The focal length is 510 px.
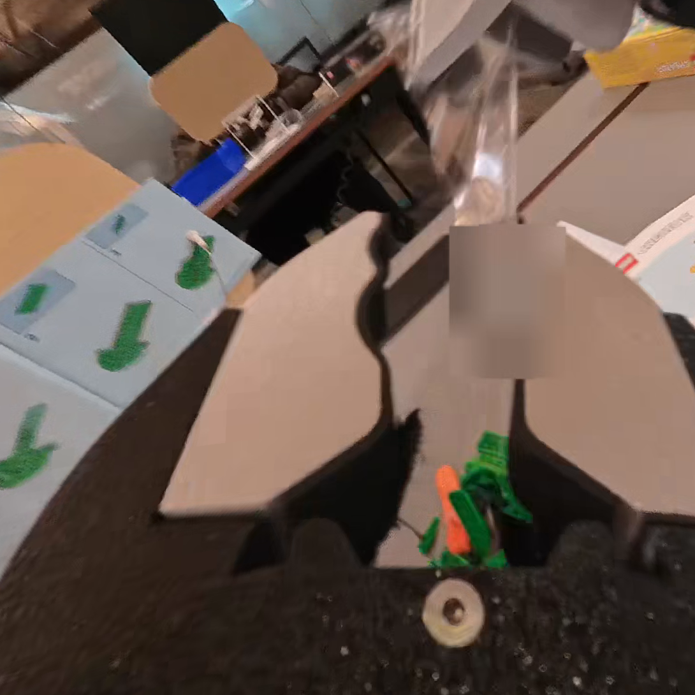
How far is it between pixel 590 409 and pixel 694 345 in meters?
0.025

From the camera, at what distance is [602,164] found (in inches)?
20.56

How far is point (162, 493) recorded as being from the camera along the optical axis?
7.4 cm

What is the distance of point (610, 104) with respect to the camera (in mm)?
595

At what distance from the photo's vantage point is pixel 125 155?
142.37 inches

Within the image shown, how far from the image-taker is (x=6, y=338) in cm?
43.5

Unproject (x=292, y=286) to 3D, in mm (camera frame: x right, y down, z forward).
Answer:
(-9, -13, 103)

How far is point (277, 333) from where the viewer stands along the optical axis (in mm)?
93

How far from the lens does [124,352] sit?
0.464 metres

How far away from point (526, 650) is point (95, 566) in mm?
47

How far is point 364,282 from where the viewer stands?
101 millimetres

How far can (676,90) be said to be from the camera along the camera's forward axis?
0.505 metres

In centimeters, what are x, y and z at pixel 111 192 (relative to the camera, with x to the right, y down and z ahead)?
(-21.1, -15.2, 50.8)

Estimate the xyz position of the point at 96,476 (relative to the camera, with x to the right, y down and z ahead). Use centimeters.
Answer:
(-3.0, 1.5, 7.7)
